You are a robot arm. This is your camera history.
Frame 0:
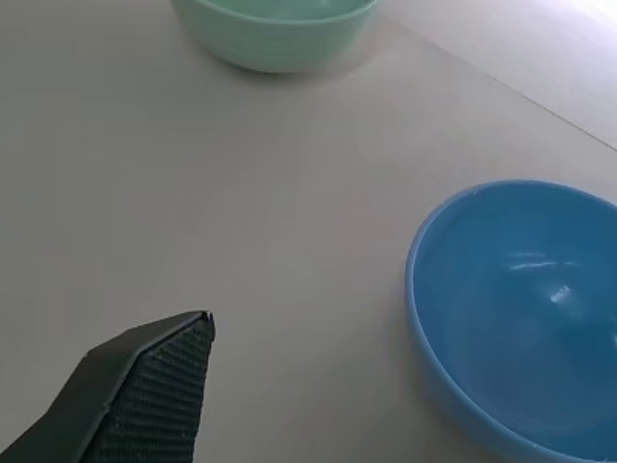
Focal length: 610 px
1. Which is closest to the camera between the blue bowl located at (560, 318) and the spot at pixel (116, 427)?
The spot at pixel (116, 427) is closer to the camera.
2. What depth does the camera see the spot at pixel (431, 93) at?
390 millimetres, roughly.
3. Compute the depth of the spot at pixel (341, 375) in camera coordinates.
It's about 245 millimetres away.
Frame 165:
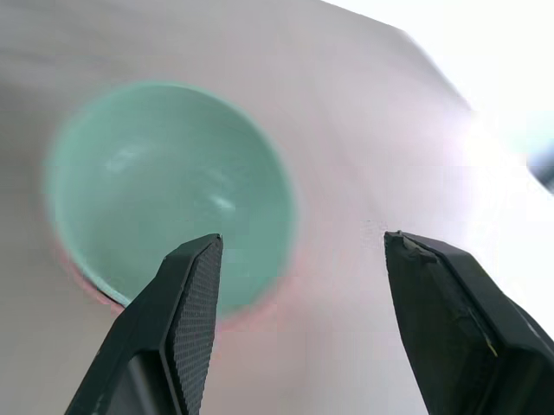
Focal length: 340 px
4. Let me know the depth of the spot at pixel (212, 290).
90 millimetres, roughly.
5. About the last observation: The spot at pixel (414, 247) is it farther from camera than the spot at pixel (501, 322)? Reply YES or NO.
YES.
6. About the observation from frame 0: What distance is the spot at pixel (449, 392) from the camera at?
About 206 millimetres from the camera.
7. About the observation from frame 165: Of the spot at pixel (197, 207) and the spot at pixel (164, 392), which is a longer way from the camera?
The farther one is the spot at pixel (197, 207).
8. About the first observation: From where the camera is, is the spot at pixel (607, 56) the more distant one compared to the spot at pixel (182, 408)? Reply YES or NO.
YES.
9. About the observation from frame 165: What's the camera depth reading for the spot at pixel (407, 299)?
Looks like 85 millimetres.
